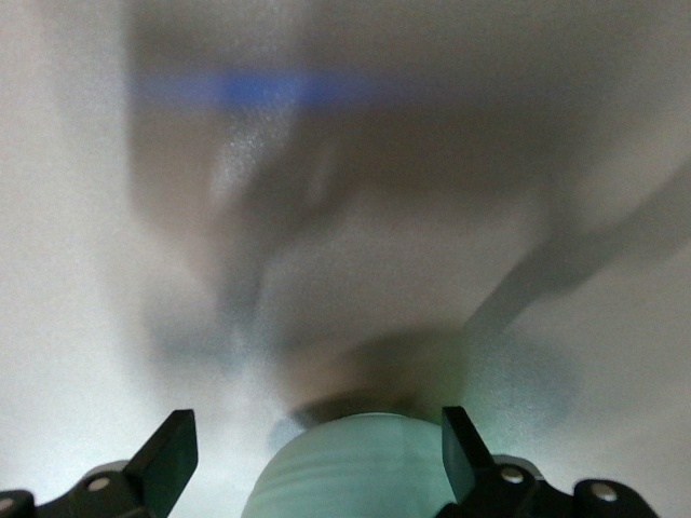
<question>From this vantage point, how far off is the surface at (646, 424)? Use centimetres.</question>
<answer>~20.9cm.</answer>
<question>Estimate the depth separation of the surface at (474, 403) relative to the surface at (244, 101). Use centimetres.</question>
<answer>~10.3cm.</answer>
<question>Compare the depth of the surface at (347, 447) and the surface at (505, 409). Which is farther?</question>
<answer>The surface at (505, 409).</answer>
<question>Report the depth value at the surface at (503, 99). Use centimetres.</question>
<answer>~9.3cm.</answer>
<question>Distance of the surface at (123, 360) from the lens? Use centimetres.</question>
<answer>~17.9cm.</answer>
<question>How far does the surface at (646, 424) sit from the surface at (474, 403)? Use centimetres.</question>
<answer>~9.3cm.</answer>
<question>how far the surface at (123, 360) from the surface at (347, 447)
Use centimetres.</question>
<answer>~10.2cm.</answer>
